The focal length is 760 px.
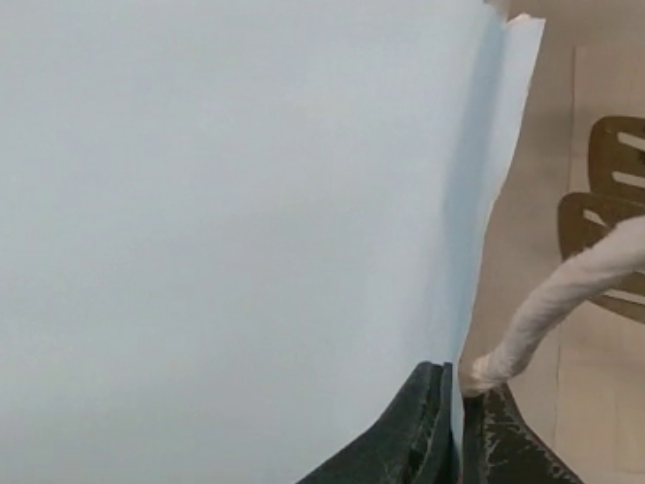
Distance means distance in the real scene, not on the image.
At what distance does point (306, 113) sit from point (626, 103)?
0.435 feet

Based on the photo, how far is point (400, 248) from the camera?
173 mm

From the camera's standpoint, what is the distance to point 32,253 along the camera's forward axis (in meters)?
0.23

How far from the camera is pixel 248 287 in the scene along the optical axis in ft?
0.64

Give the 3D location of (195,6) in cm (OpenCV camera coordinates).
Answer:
(-3.3, -6.4, 22.2)

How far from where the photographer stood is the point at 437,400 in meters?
0.12

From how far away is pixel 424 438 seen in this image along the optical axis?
0.325ft

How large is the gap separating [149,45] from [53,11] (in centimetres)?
3.8

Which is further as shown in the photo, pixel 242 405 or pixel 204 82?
pixel 204 82

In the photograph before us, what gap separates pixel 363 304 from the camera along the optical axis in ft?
0.58

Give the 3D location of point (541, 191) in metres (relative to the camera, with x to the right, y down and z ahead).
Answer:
(0.079, -0.018, 0.268)

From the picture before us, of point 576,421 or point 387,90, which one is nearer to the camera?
point 387,90

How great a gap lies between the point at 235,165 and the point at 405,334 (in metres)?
0.07

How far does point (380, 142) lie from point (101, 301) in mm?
86

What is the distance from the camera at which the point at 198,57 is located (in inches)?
8.55

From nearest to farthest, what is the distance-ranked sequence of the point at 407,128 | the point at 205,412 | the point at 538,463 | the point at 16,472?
the point at 538,463 → the point at 407,128 → the point at 205,412 → the point at 16,472

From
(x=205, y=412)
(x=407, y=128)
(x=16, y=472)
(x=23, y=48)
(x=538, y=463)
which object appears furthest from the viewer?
(x=23, y=48)

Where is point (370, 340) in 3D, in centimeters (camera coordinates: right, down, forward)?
(1.1, 2.2, 17.5)

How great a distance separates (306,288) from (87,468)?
7.6 centimetres

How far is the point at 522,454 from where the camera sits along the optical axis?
92 millimetres

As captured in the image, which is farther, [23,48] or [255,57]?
[23,48]

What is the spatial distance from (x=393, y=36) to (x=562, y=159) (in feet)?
0.36

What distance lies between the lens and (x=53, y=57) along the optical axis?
24.1cm
